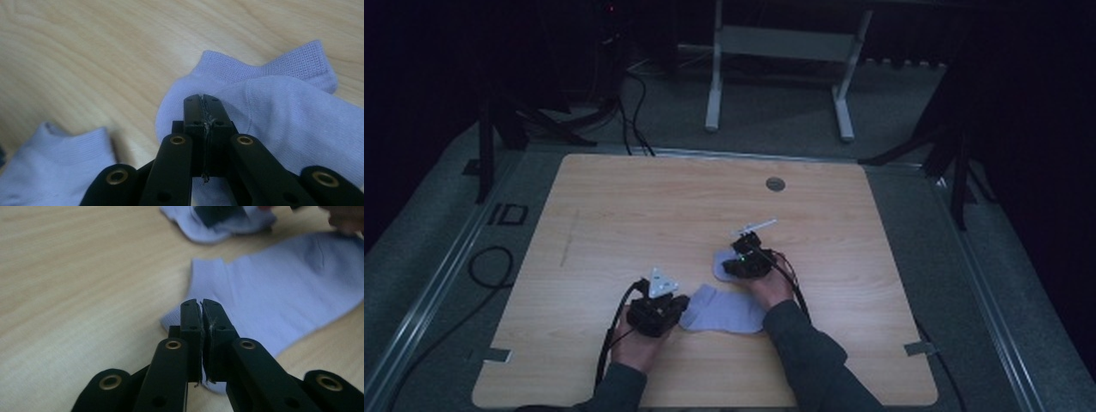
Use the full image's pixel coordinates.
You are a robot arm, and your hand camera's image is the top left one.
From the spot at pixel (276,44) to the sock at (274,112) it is 59 mm.
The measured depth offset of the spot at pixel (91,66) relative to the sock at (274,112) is 63 mm.
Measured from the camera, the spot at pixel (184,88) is 106 mm away.
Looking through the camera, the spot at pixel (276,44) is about 121 mm away.
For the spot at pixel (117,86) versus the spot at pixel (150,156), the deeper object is the spot at pixel (117,86).
